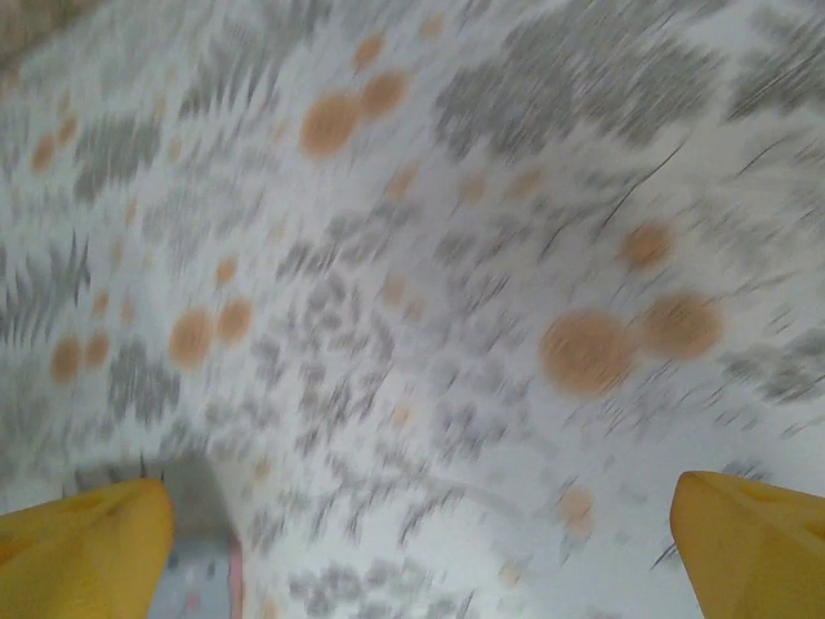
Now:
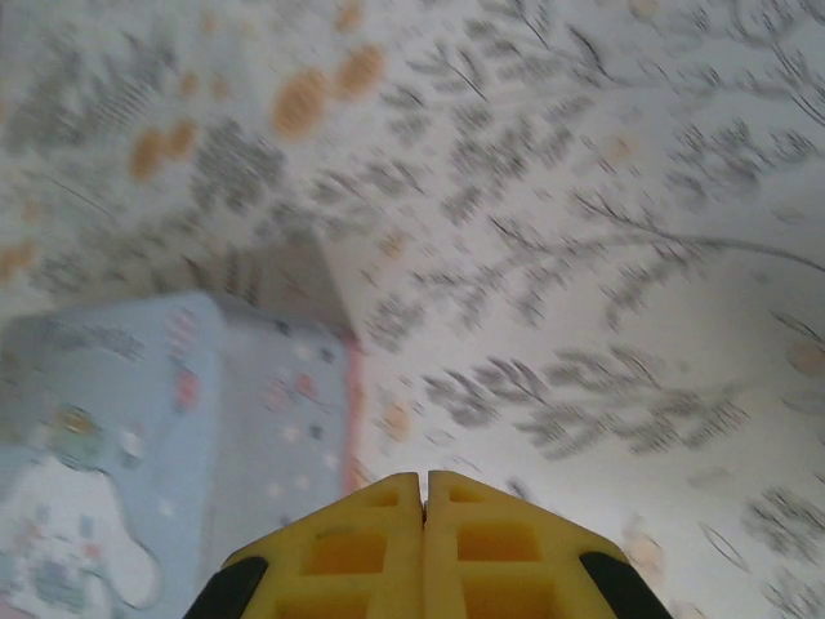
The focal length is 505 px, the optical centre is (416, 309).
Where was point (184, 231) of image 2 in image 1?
[101, 435]
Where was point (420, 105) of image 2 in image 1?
[278, 356]
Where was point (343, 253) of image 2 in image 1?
[227, 471]
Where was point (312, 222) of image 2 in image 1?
[204, 441]
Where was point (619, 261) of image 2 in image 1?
[405, 497]
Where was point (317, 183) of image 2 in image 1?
[206, 409]
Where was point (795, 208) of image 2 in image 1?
[500, 470]
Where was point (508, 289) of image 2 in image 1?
[339, 511]
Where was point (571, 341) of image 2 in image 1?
[379, 555]
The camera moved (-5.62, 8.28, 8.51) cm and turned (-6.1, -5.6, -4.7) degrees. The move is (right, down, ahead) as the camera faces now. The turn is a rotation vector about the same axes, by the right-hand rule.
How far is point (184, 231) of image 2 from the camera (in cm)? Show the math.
Same point in image 1: (101, 435)
Lens distortion: small
With the camera's turn undone = (101, 435) rotated by (6.1, 5.6, 4.7) degrees = (164, 352)
Shift in y = 352 - 231 = 121 px
Pixels from centre = 352 - 309 = 43 px
Depth = (focal length · move down - pixels from centre · move ahead) / shift = (505 · 8.28 - 43 · 8.51) / 121 = (4181.4 - 365.93) / 121 = 3815.47 / 121 = 31.5 cm
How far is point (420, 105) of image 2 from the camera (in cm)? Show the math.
Same point in image 1: (278, 356)
Lens distortion: small
With the camera's turn undone = (278, 356) rotated by (6.1, 5.6, 4.7) degrees = (329, 293)
Shift in y = 293 - 105 = 188 px
Pixels from centre = 293 - 309 = -16 px
Depth = (focal length · move down - pixels from centre · move ahead) / shift = (505 · 8.28 - (-16) · 8.51) / 188 = (4181.4 - (-136.16)) / 188 = 4317.56 / 188 = 23.0 cm
